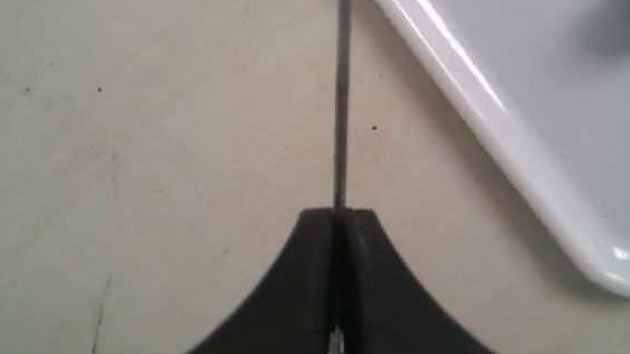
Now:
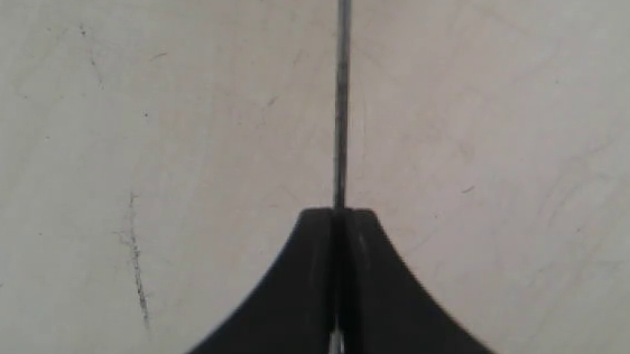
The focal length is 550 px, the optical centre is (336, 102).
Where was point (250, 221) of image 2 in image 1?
[187, 329]
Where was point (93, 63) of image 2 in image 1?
[114, 179]
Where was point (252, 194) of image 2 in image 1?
[194, 310]
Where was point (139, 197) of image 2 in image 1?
[115, 282]
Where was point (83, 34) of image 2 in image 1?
[113, 158]
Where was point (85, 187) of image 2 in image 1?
[80, 261]
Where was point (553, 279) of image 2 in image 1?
out of view
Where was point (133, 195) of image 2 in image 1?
[111, 279]
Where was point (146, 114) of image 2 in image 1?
[138, 227]
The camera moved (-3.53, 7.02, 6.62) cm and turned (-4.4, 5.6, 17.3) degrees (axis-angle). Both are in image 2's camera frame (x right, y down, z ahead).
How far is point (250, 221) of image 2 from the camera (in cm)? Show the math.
In image 1: (187, 329)
Lens distortion: small
With the camera's turn undone = (187, 329) rotated by (4.4, -5.6, -17.3) degrees = (203, 328)
Disparity in y = 328 - 221 = 107 px
Pixels from centre = 328 - 102 = 226 px
Depth = (focal length * move down - pixels from centre * move ahead) / disparity = (550 * 7.02 - 226 * 6.62) / 107 = (3861 - 1496.12) / 107 = 2364.88 / 107 = 22.1 cm
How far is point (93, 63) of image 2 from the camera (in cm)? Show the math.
In image 1: (114, 179)
Lens distortion: small
With the camera's turn undone = (114, 179) rotated by (4.4, -5.6, -17.3) degrees = (81, 212)
Disparity in y = 212 - 63 = 149 px
Pixels from centre = 212 - 102 = 110 px
Depth = (focal length * move down - pixels from centre * move ahead) / disparity = (550 * 7.02 - 110 * 6.62) / 149 = (3861 - 728.2) / 149 = 3132.8 / 149 = 21.0 cm
